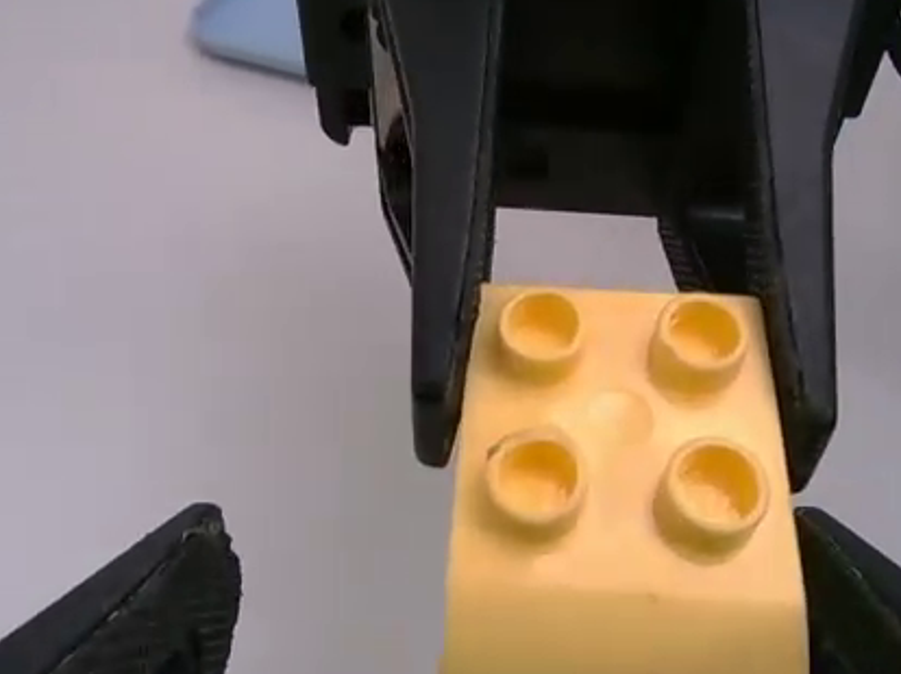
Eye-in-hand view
For the fingers to line up with the pale yellow plastic block near x=621, y=566, the hand should shift 1 centimetre right.
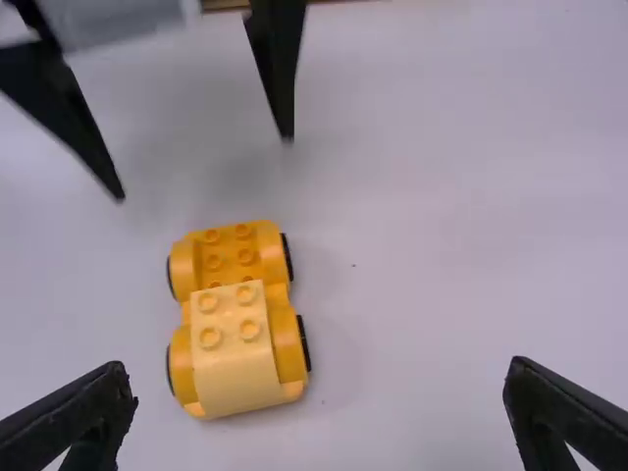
For the fingers to line up with the paler yellow block near x=235, y=354, the hand should shift 3 centimetres left.
